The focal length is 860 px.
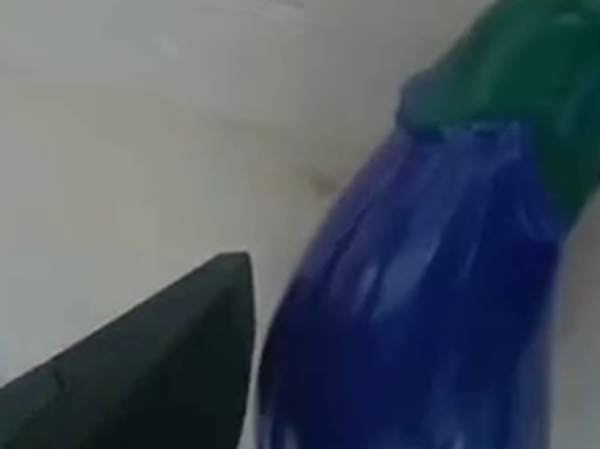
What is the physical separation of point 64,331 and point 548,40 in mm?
90

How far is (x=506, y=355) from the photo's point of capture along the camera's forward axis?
0.307 ft

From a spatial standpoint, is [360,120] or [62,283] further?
[62,283]

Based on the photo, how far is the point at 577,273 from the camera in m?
0.115

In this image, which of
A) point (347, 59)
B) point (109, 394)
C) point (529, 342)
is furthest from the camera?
point (347, 59)

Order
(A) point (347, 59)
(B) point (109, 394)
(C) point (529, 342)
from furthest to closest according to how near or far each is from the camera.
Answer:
1. (A) point (347, 59)
2. (C) point (529, 342)
3. (B) point (109, 394)

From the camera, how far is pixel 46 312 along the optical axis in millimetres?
142

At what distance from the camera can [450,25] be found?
10.9cm

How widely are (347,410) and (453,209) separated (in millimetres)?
26

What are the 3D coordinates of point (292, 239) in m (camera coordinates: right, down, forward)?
(-0.001, 0.002, 0.126)

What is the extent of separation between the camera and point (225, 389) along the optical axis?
0.095 metres

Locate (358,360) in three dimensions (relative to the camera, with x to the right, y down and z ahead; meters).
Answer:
(0.007, 0.015, 0.095)

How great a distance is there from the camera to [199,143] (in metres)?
0.125

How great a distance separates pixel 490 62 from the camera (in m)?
0.090

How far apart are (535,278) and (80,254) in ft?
0.242

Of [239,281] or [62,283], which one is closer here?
[239,281]

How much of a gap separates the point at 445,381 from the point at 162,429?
31 millimetres

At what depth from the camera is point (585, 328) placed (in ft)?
0.387

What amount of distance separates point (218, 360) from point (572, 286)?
2.05 inches

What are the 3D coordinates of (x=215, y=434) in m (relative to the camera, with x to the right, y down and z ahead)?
(-0.008, 0.021, 0.093)

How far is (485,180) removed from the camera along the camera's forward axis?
88 millimetres

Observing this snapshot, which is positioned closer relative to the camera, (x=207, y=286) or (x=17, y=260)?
(x=207, y=286)
